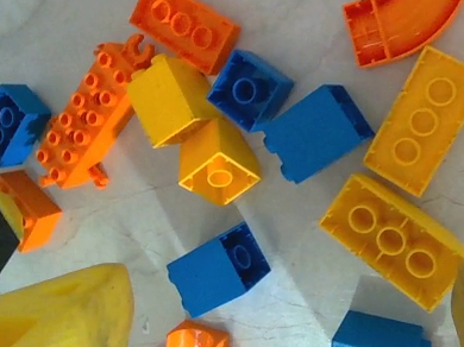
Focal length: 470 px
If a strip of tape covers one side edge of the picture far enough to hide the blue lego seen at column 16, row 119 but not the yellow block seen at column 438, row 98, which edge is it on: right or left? Left.
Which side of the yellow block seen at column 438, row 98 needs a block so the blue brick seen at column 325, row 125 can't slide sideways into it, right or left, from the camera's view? Left.
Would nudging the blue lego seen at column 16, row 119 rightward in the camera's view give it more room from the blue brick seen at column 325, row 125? No.
